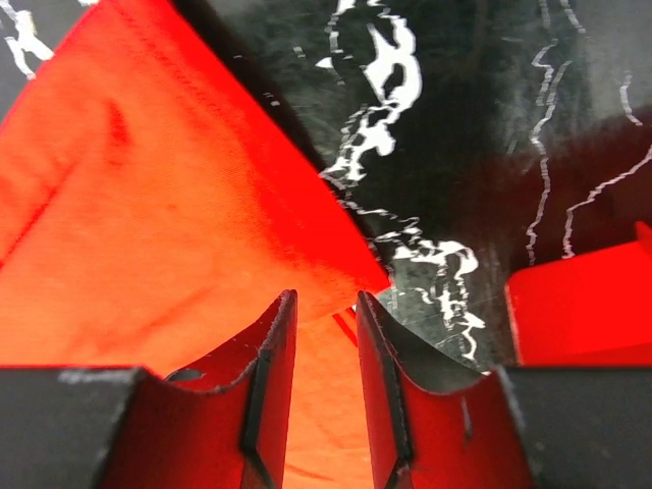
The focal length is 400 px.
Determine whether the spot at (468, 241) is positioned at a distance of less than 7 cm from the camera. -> no
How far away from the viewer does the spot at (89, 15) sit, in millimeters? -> Depth: 123 mm.
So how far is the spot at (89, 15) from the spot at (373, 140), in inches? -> approx 3.9 in
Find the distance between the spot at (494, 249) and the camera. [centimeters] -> Close to 14.9 cm.
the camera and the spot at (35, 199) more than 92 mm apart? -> yes
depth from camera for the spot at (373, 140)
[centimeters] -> Roughly 13.9 cm from the viewpoint.
